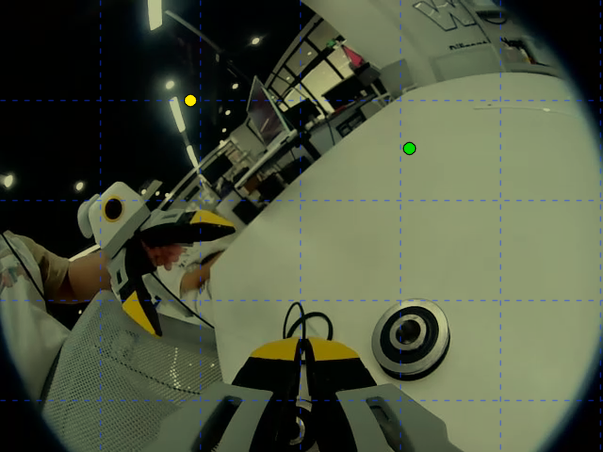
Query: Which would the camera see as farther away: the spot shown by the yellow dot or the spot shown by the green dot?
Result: the spot shown by the yellow dot
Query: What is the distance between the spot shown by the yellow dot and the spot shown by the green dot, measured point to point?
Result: 334 cm
